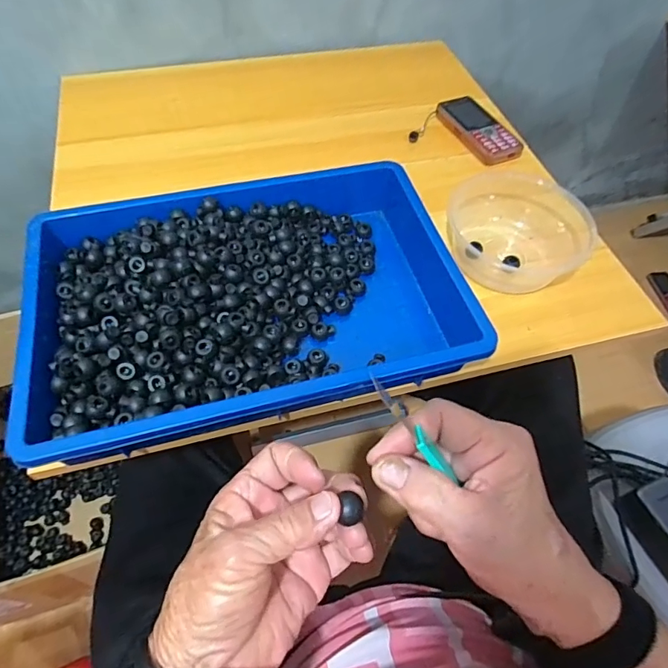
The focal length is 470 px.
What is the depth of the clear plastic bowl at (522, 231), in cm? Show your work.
Edges: (447, 231), (597, 232)
Real size ≈ 16.7 cm
Size in pixels = √((597 − 447)² + (232 − 231)²) = 150 px
Depth = focal length × real size / size in pixels = 470 × 16.7 / 150 = 52.3 cm
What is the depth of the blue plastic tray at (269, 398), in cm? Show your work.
Edges: (6, 441), (494, 328)
Real size ≈ 47.1 cm
Size in pixels = √((494 − 6)² + (441 − 328)²) = 501 px
Depth = focal length × real size / size in pixels = 470 × 47.1 / 501 = 44.2 cm
